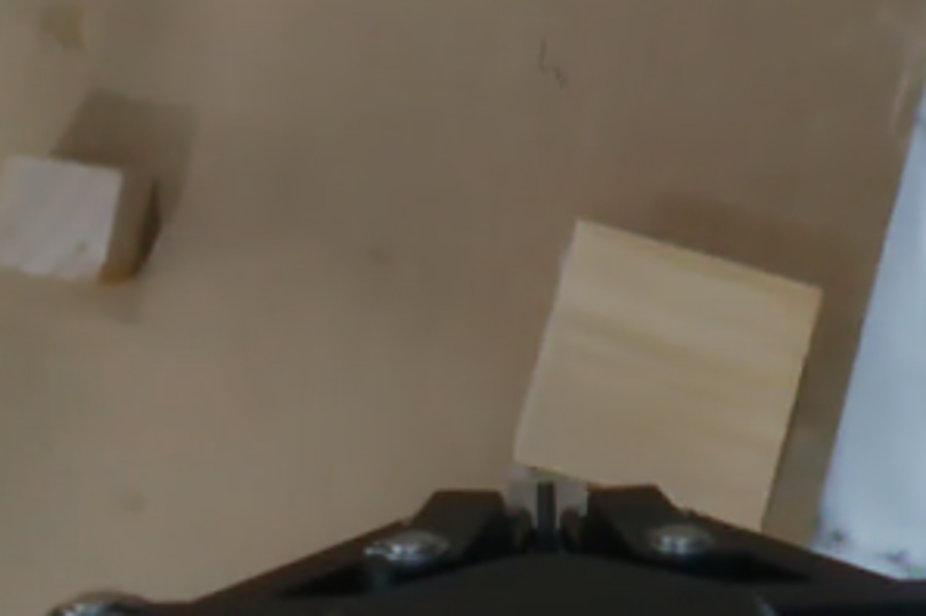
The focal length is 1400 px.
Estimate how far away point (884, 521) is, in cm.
39.7
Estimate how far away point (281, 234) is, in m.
0.39
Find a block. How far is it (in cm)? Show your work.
Position in the image: (675, 343)
Endpoints: (546, 340), (791, 409)
Apparent span = sqrt((791 - 546)^2 + (409 - 340)^2) = 255 px
Real span ≈ 6.1 cm
Depth = focal length * real span / apparent span = 1400 * 6.1 / 255 = 33.5 cm
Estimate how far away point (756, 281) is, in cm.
33.8
